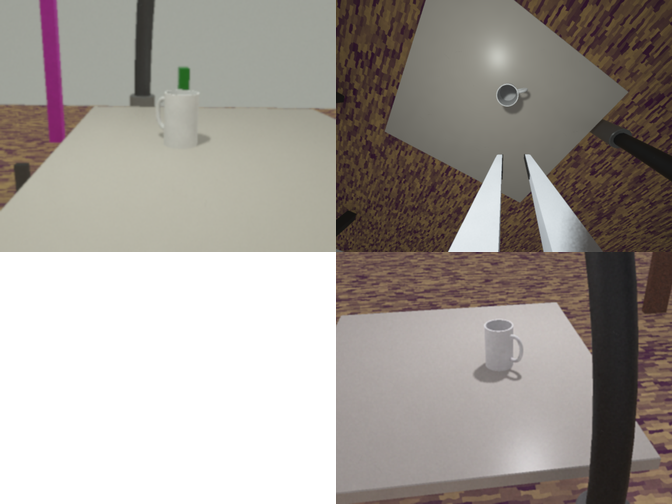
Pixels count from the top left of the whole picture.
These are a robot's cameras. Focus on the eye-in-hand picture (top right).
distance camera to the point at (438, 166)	67 in
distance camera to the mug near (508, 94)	20 in
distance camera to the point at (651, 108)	51 in
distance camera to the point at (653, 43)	44 in
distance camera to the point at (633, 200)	68 in
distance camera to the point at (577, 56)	18 in
